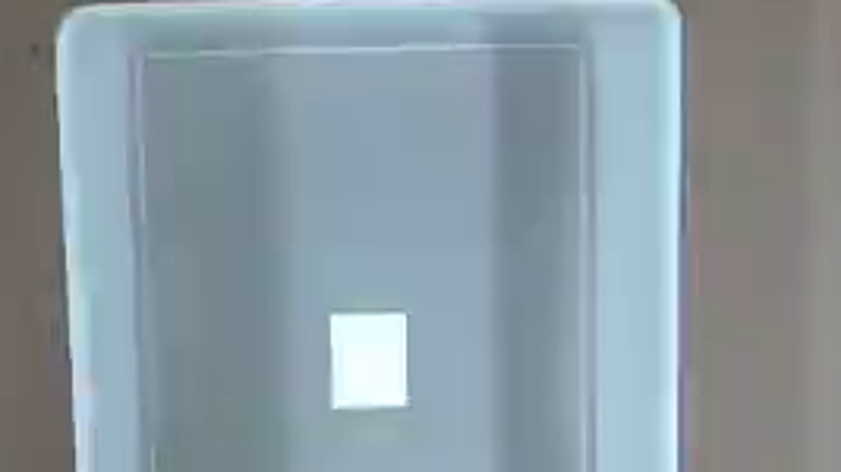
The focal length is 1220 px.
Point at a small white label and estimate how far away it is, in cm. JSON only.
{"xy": [370, 360], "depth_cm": 57.6}
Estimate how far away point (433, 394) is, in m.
0.577
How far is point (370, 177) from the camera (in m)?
0.568
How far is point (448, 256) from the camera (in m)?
0.571
